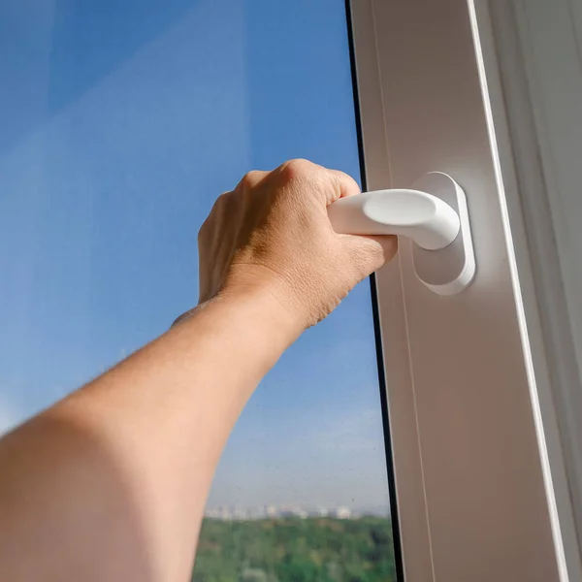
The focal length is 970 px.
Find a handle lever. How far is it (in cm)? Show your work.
Position in the image: (421, 226)
Edges: (339, 199), (473, 255)
Span in pixels = sqrt((473 - 339)^2 + (255 - 199)^2) = 145 px
True span ≈ 8.0 cm
Depth = focal length * true span / span in pixels = 970 * 8.0 / 145 = 53.5 cm
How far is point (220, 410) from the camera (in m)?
0.439
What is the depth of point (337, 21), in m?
0.692
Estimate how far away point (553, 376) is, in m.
0.522
